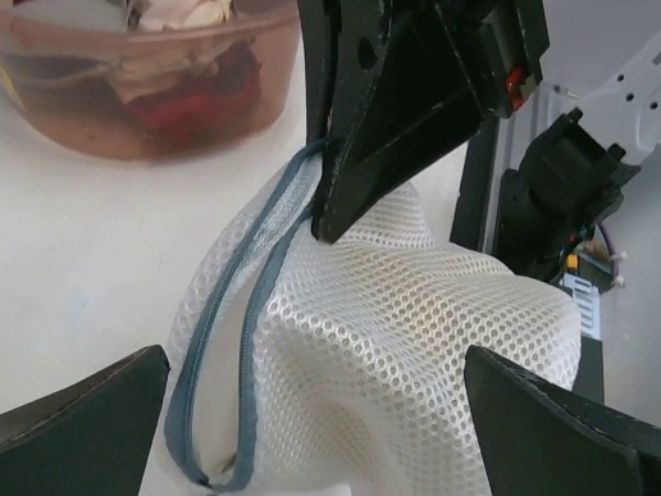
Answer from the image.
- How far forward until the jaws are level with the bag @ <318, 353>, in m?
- Roughly 0.016m
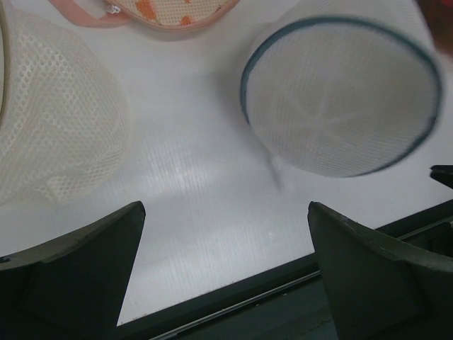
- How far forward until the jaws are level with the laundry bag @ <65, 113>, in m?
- Roughly 0.097m
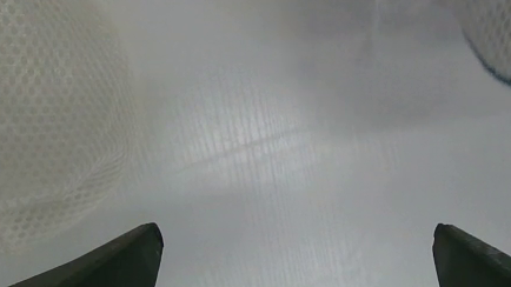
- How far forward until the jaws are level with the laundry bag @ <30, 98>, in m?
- Roughly 0.076m
